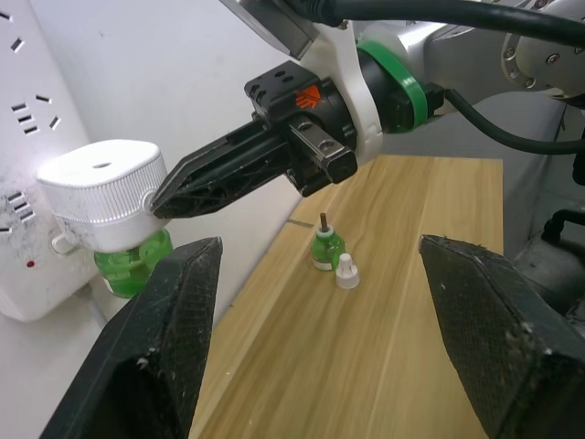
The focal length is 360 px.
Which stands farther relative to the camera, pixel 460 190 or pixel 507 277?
pixel 460 190

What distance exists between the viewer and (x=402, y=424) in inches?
12.12

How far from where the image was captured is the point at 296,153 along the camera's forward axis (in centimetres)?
17.2

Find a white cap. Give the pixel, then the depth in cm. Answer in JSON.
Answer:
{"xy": [346, 271], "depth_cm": 43.9}

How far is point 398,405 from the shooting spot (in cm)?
32.1

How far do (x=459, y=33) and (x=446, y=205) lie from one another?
38.3 cm

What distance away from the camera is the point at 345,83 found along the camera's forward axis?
165 mm

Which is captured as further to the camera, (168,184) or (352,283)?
(352,283)

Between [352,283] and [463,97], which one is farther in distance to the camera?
[352,283]

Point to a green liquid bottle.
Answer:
[133, 263]

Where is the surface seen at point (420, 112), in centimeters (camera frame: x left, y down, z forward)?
(-6.5, -5.2, 18.2)

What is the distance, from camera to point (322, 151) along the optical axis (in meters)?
0.15

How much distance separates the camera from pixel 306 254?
0.50 metres

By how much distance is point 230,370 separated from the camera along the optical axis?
379mm

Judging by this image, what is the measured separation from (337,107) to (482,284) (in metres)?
0.12

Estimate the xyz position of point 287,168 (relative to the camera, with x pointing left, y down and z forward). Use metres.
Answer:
(0.003, -0.023, 0.177)

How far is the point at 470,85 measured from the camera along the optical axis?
0.19 metres

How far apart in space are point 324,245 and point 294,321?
0.11 m

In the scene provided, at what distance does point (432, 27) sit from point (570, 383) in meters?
0.18
